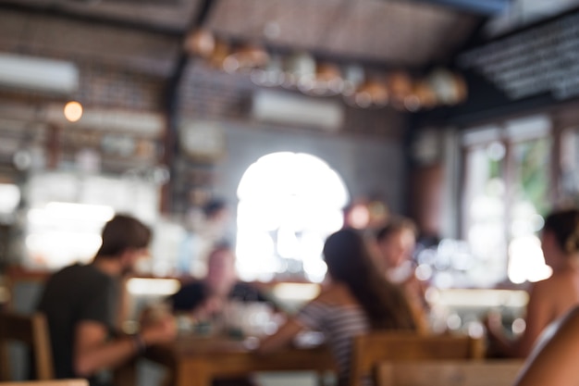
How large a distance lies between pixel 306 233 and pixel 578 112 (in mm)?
3494

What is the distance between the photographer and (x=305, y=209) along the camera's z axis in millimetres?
10117

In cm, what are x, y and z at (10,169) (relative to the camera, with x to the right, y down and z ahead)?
(-282, -23, 819)

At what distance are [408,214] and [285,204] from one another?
5.25 ft

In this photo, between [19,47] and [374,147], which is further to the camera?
[374,147]

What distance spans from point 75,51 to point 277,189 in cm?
292

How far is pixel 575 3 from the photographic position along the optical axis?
8.25 metres

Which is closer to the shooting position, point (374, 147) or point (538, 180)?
point (538, 180)

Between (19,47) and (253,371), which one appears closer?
(253,371)

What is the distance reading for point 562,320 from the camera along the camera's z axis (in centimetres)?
105

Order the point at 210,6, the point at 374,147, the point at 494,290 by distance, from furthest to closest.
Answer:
the point at 374,147, the point at 210,6, the point at 494,290

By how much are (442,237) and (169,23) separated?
4.00 meters

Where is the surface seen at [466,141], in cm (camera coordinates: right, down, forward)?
(214, -63, 977)

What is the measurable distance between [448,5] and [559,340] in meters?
7.78

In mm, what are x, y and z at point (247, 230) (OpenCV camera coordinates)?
(-500, 440, 9625)

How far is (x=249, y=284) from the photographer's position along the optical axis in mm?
5316

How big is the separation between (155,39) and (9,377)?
6.86 meters

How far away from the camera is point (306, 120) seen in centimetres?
980

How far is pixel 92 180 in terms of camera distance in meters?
8.23

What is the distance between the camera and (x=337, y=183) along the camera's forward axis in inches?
404

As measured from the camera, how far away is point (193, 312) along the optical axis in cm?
442

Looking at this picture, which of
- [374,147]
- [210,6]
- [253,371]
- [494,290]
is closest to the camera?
[253,371]

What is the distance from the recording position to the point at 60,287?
2891 millimetres
